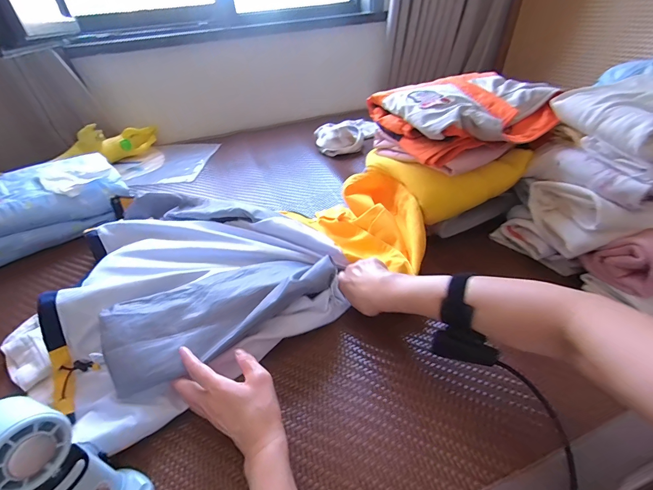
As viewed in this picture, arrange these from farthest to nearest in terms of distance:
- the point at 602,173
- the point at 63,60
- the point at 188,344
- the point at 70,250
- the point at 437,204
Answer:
the point at 63,60
the point at 70,250
the point at 437,204
the point at 602,173
the point at 188,344

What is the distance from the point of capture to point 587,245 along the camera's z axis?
48.9cm

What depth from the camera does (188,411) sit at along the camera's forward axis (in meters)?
0.406

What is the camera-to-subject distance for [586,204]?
0.495 meters

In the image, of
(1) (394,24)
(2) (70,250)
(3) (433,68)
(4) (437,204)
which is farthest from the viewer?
(3) (433,68)

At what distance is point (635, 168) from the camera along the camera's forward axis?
0.446 metres

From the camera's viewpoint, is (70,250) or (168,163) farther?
(168,163)

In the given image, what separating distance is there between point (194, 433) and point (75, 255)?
0.532m

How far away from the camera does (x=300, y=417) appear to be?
399 millimetres

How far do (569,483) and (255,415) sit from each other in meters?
0.320

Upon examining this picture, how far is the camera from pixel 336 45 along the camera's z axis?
4.590ft

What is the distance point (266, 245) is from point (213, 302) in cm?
15.5

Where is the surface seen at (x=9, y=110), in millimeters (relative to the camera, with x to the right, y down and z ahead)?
(-1016, -430, 1023)

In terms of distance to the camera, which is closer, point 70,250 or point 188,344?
point 188,344

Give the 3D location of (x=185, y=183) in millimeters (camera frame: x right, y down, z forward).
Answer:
(-405, -177, 935)

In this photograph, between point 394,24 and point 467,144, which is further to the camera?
point 394,24

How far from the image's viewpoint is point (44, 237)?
690 millimetres

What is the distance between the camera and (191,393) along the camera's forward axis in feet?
1.247

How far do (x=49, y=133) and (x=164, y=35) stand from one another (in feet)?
1.814

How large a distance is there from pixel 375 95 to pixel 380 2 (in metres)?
0.850

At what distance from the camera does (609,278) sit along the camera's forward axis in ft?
1.627

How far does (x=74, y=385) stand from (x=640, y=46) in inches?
70.75

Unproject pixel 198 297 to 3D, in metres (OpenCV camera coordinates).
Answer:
(-0.185, 0.076, 0.469)
